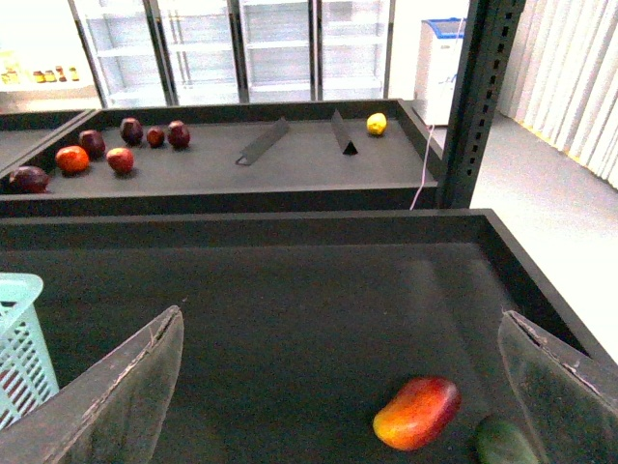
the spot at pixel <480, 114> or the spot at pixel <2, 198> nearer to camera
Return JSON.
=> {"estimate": "spot at pixel <480, 114>"}
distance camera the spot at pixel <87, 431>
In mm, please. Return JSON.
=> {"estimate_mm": 62}
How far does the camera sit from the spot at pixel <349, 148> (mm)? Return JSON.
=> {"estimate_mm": 1248}
